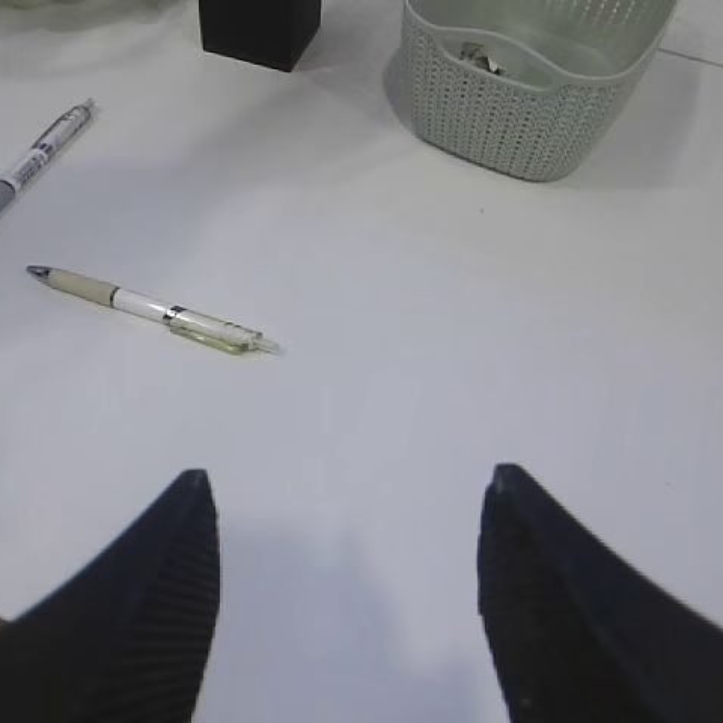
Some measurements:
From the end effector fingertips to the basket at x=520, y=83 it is 14 inches.
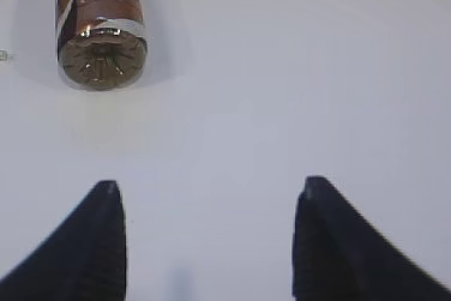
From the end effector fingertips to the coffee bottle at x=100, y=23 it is 10 inches.
